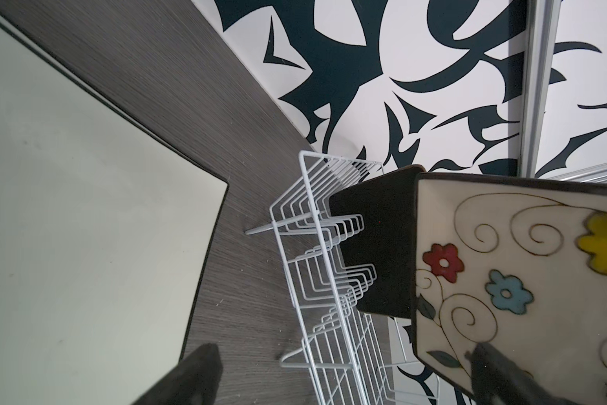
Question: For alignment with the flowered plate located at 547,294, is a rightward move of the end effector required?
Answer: Yes

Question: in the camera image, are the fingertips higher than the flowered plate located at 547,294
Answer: No.

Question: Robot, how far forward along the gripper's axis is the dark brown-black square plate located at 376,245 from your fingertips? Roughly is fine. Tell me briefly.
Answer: It's 293mm.

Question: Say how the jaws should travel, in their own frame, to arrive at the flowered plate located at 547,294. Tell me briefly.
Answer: The gripper should go 165mm right, 64mm down and 96mm forward.

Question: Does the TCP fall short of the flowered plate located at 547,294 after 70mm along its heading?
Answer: Yes

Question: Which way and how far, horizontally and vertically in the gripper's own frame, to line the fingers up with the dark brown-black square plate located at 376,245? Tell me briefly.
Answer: You'd move 60mm right and 151mm down.

